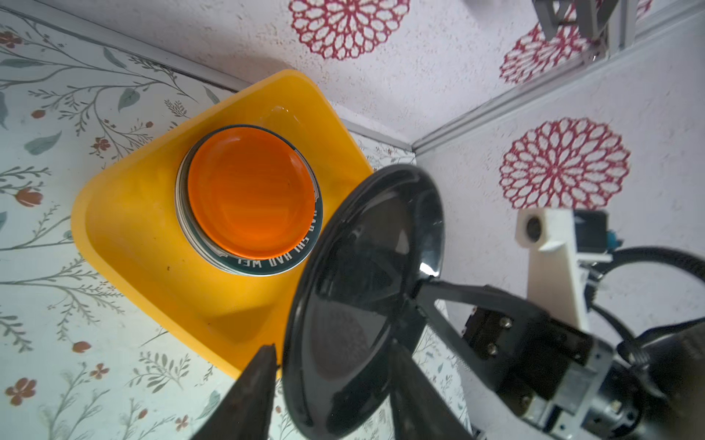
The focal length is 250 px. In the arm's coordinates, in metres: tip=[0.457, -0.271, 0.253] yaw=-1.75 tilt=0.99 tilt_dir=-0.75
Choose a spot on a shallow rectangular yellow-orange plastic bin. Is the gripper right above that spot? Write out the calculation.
Shallow rectangular yellow-orange plastic bin: pixel (226, 312)
Where the gripper would land: (303, 353)
Error right in the picture ≈ 0.042 m, ignoring height (the point only appears left of the landing spot because of the viewpoint)
Error up in the picture ≈ 0.012 m
Picture right, in the arm's axes = (cos(yaw), sin(yaw)) = (cos(-1.75), sin(-1.75)) = (-0.178, -0.984)
Picture up, in the arm's axes = (-sin(yaw), cos(yaw)) = (0.984, -0.178)
Move = error right · picture right + error up · picture up = 0.042 · (-0.178, -0.984) + 0.012 · (0.984, -0.178) = (0.004, -0.043) m
Target = tip + move = (0.457, -0.271) + (0.004, -0.043) = (0.461, -0.314) m
Length of the move = √(0.004² + (-0.043)²) = 0.043 m
Lined up (within 0.02 m)? 0.043 ≥ 0.02, so no
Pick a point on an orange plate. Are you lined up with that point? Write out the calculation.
Orange plate: pixel (250, 185)
Where the gripper would land: (303, 353)
Error right in the picture ≈ 0.036 m, ignoring height (the point only appears left of the landing spot because of the viewpoint)
Error up in the picture ≈ 0.150 m
Picture right, in the arm's axes = (cos(yaw), sin(yaw)) = (cos(-1.75), sin(-1.75)) = (-0.178, -0.984)
Picture up, in the arm's axes = (-sin(yaw), cos(yaw)) = (0.984, -0.178)
Move = error right · picture right + error up · picture up = 0.036 · (-0.178, -0.984) + 0.150 · (0.984, -0.178) = (0.141, -0.062) m
Target = tip + move = (0.457, -0.271) + (0.141, -0.062) = (0.598, -0.333) m
Length of the move = √(0.141² + (-0.062)²) = 0.154 m
Lined up (within 0.02 m)? 0.154 ≥ 0.02, so no
